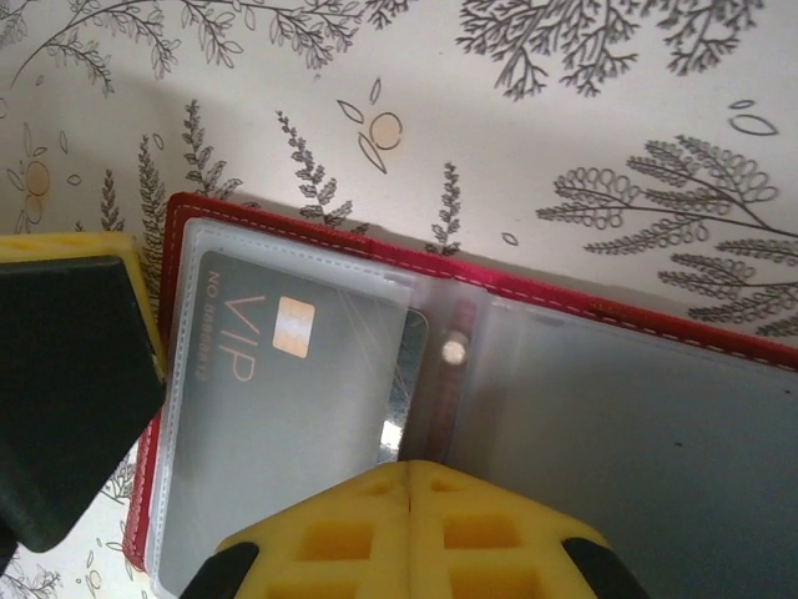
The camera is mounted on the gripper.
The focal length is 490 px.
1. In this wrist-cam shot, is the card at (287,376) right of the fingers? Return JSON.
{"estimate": false}
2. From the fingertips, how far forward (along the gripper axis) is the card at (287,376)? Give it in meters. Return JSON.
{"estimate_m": 0.021}
